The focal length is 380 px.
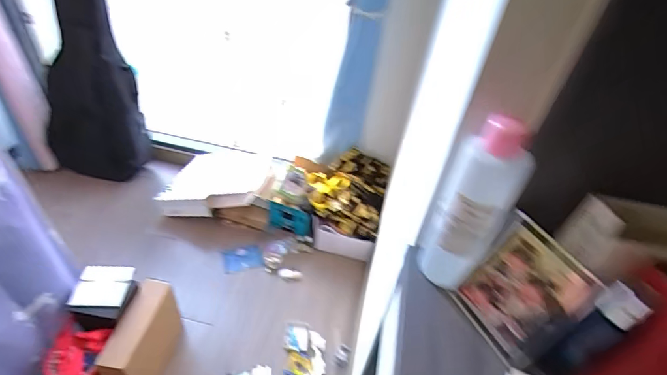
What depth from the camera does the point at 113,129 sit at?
1563 millimetres

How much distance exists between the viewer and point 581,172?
533mm

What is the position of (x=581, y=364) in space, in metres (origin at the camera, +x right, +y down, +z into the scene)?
(0.296, 0.212, 0.458)

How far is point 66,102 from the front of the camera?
4.954 feet

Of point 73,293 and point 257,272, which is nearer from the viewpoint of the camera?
point 73,293

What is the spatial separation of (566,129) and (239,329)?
119.3 cm

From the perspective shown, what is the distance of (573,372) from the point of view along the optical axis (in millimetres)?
465

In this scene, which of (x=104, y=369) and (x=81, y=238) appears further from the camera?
(x=81, y=238)

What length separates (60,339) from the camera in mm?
979

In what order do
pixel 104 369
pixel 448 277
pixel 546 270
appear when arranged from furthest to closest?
pixel 104 369 → pixel 448 277 → pixel 546 270

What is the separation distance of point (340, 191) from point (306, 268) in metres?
0.322

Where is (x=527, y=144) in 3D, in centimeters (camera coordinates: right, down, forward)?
(22.9, -5.1, 45.4)

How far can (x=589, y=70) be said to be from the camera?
42.8 cm

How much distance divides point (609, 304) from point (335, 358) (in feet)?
3.204

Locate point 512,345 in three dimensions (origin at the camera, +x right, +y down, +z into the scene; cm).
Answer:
(23.7, 20.9, 50.7)

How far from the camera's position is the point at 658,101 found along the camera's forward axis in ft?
1.523

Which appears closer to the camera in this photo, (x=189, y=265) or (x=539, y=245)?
(x=539, y=245)

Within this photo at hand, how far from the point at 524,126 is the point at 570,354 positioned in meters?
0.283

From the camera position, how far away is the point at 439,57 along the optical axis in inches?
43.85

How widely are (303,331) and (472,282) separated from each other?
0.885 meters

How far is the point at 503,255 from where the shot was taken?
0.509 metres

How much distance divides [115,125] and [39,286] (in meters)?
0.799

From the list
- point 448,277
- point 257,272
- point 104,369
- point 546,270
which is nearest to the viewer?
point 546,270
